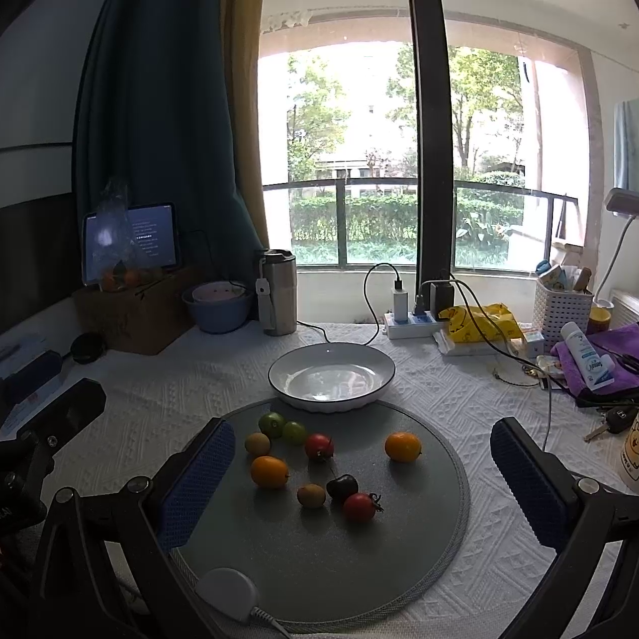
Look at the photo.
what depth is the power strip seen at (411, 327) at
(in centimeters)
58.0 centimeters
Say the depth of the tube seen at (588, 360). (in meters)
0.363 meters
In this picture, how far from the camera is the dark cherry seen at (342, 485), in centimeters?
24.9 centimeters
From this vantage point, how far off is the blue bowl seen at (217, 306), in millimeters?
557 millimeters
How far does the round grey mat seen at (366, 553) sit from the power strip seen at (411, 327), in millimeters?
429 millimeters
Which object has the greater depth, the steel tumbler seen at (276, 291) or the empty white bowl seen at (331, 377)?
the steel tumbler
